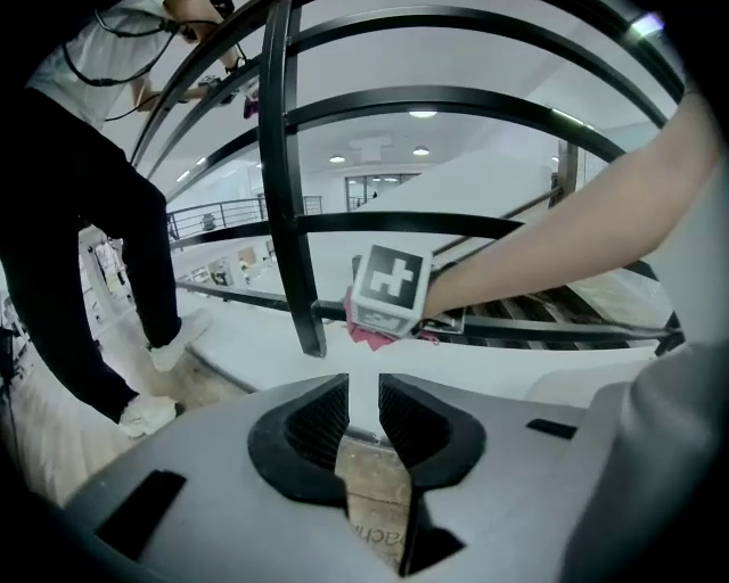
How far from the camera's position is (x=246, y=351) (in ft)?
1.516

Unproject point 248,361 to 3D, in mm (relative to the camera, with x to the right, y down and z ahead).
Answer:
(-347, 208, 430)

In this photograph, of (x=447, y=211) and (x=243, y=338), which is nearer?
(x=243, y=338)

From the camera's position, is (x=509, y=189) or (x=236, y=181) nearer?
(x=509, y=189)

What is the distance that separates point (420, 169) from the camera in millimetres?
6057

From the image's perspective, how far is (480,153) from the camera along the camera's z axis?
1.150 m

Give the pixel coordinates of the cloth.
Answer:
(366, 336)

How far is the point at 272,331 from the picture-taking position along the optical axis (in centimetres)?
53.6

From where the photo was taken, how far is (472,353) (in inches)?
16.04

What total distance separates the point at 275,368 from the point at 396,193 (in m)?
1.721

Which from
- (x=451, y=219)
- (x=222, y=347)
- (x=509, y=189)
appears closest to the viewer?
(x=451, y=219)

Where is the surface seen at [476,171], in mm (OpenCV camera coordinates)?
(1008, -1103, 1234)

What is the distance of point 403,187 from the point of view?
1503 mm

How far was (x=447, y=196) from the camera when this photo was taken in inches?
55.77

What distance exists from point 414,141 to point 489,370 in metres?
7.396

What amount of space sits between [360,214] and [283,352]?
43.5cm

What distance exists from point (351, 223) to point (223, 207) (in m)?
5.956

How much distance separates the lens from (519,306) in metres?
1.285
